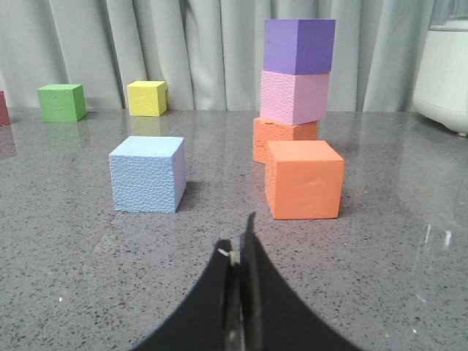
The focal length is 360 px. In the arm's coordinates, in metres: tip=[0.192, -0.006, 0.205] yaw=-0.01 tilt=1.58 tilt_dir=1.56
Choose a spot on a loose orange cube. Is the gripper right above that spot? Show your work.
Loose orange cube: pixel (305, 179)
Where the gripper would land: below the picture
Error right in the picture ≈ 0.060 m
Error up in the picture ≈ 0.207 m
Picture right, in the arm's axes = (cos(yaw), sin(yaw)) = (cos(-0.01), sin(-0.01)) = (1.000, -0.010)
Picture up, in the arm's axes = (-sin(yaw), cos(yaw)) = (0.010, 1.000)
Move = error right × picture right + error up × picture up = 0.060 × (1.000, -0.010) + 0.207 × (0.010, 1.000) = (0.062, 0.206) m
Goal = tip + move = (0.192, -0.006) + (0.062, 0.206) = (0.254, 0.200) m
Length of the move = √(0.062² + 0.206²) = 0.215 m
Lined up (within 0.02 m)? 0.215 ≥ 0.02, so no
